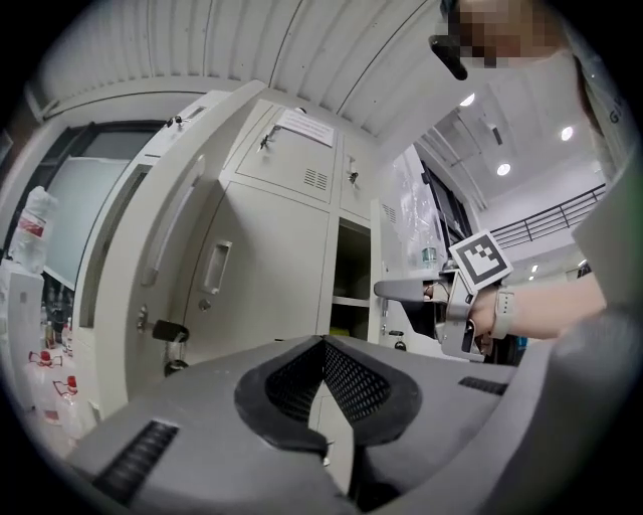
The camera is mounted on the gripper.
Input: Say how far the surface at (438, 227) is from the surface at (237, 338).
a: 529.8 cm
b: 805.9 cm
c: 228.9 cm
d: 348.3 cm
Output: c
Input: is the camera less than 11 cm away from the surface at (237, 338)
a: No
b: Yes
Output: a
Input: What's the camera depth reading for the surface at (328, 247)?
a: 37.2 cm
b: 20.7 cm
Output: a
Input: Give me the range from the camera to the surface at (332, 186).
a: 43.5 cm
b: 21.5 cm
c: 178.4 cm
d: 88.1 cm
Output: a
